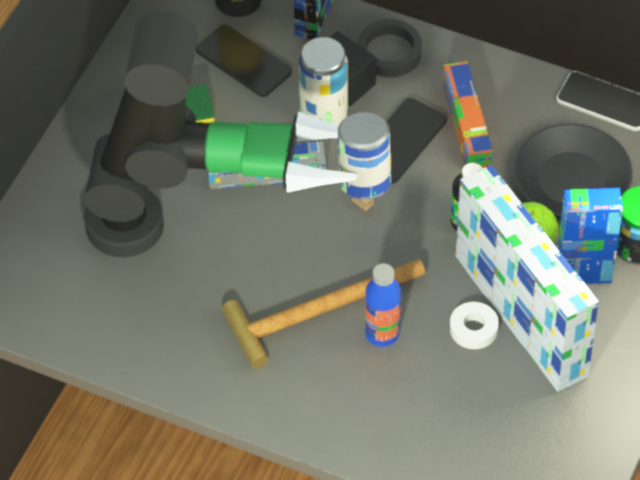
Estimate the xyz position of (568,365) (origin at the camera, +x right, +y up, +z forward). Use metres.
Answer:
(0.354, -0.179, 3.818)

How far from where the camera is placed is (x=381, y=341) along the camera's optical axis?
153.59 inches

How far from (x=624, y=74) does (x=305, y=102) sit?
0.795m

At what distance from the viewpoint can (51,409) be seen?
461.9 cm

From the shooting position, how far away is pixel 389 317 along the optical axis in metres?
3.854

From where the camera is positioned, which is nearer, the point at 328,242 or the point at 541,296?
the point at 541,296

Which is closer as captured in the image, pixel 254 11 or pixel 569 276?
pixel 569 276

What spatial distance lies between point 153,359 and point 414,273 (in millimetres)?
407

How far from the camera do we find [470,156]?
4.070 m

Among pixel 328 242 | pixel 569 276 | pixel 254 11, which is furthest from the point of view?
pixel 254 11

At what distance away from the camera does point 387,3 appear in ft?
15.743

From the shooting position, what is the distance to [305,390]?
3.868 meters

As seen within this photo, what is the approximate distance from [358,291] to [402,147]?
28.9 cm

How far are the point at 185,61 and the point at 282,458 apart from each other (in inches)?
23.11

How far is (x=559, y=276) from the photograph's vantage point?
3748 mm

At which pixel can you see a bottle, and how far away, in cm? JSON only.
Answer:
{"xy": [382, 307], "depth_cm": 383.1}

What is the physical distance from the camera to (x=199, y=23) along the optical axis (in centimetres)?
428.0

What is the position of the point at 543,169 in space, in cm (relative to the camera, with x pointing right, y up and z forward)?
(34.2, 10.8, 409.7)
